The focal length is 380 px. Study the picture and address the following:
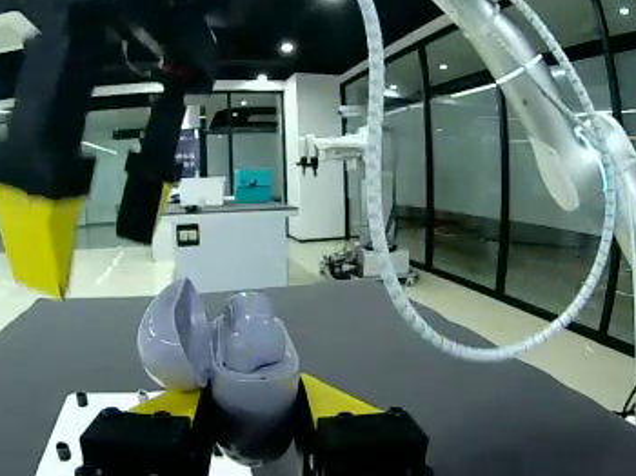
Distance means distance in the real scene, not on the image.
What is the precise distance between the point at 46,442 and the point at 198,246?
2.258 meters

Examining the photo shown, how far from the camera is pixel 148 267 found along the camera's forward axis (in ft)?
11.518

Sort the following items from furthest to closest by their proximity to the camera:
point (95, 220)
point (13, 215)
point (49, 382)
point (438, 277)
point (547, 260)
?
1. point (95, 220)
2. point (438, 277)
3. point (547, 260)
4. point (49, 382)
5. point (13, 215)

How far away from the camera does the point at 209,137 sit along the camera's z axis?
179.83 inches

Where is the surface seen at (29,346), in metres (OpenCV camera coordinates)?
(-0.379, 0.149, 0.391)

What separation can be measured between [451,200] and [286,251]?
65.00 inches

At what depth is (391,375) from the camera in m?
0.387

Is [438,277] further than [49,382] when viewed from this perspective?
Yes

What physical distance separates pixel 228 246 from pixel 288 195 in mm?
2496

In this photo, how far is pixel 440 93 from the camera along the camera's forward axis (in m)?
3.371

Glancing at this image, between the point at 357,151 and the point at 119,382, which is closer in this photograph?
the point at 119,382

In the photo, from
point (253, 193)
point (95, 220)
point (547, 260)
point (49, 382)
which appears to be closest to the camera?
point (49, 382)

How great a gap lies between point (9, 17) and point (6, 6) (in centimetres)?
11.5

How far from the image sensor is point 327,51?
4421mm

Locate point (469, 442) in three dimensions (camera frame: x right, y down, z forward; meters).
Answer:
(0.128, 0.163, 0.262)

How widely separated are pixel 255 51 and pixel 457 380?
15.665 ft

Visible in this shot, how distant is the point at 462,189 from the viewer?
125.21 inches

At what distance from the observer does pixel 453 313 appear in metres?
2.436

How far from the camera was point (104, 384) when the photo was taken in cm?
33.2

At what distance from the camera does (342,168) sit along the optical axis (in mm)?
4759

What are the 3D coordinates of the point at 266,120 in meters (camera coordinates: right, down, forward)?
(-0.651, -1.527, 4.792)

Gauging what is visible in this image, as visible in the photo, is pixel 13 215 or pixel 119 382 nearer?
pixel 13 215

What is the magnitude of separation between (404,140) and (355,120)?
0.573 meters
